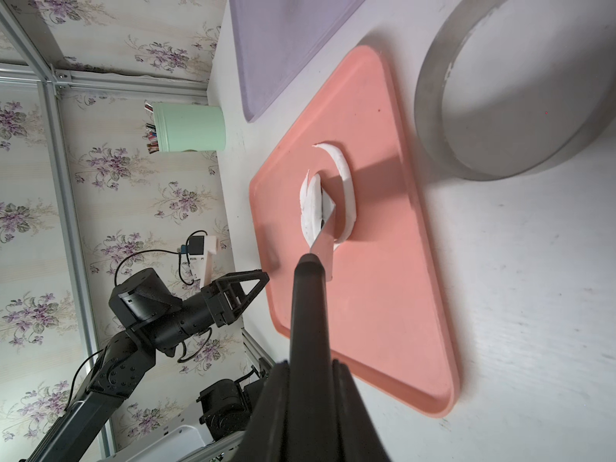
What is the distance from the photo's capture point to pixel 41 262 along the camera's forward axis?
2.122 feet

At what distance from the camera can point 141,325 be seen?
0.401m

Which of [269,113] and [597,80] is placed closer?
[597,80]

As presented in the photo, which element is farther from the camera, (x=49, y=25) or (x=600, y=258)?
(x=49, y=25)

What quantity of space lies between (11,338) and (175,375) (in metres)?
0.388

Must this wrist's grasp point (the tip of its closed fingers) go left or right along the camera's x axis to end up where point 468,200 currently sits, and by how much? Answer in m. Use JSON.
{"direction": "right", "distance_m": 0.096}

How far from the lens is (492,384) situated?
0.527 feet

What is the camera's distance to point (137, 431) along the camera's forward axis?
728mm

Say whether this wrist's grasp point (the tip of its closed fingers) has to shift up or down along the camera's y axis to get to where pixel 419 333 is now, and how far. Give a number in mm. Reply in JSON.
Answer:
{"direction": "down", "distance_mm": 24}

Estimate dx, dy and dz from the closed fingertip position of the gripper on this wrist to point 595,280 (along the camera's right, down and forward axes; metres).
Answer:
(0.126, -0.030, 0.019)

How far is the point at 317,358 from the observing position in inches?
2.95

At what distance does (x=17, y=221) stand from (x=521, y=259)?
96.1 centimetres

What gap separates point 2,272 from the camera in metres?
0.614

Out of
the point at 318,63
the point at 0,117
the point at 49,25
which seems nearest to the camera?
the point at 318,63

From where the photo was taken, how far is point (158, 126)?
589 mm

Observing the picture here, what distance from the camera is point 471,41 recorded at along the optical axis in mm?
142

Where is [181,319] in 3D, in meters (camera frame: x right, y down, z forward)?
(-0.207, 0.135, 0.422)

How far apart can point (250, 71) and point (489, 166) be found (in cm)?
41.8

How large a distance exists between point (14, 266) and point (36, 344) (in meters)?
0.187

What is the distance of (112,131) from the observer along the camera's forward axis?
72.6cm

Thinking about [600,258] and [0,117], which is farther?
[0,117]

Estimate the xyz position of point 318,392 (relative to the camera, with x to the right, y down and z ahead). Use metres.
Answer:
(0.003, 0.038, 0.067)

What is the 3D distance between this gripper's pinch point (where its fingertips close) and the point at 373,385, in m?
0.190

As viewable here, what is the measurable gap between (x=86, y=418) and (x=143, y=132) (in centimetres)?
67.4

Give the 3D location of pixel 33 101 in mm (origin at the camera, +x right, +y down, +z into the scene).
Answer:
(-695, -306, 647)

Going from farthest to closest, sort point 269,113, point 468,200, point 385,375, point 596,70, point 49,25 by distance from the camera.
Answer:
point 49,25 → point 269,113 → point 385,375 → point 468,200 → point 596,70

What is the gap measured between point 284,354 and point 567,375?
17.21 inches
